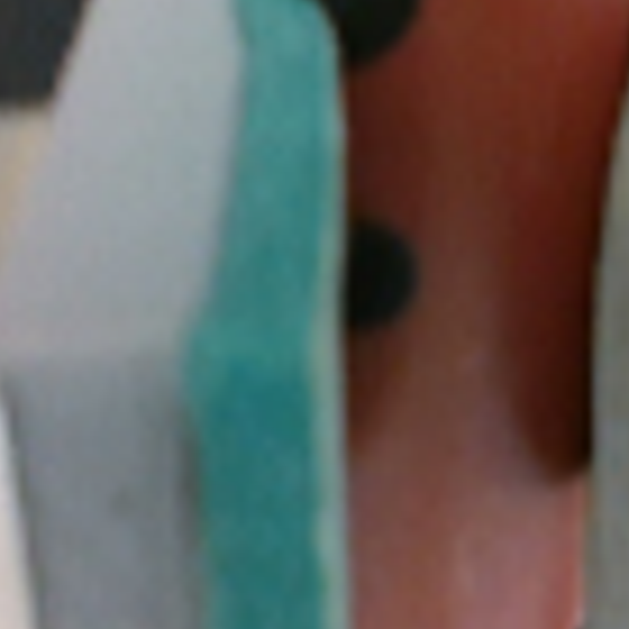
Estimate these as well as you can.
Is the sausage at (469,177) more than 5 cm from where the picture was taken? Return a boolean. true
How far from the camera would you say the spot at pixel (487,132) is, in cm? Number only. 7.1
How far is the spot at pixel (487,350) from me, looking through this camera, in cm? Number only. 7.9
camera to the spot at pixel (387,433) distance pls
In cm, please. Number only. 8.2
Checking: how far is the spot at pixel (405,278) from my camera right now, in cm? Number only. 7.6
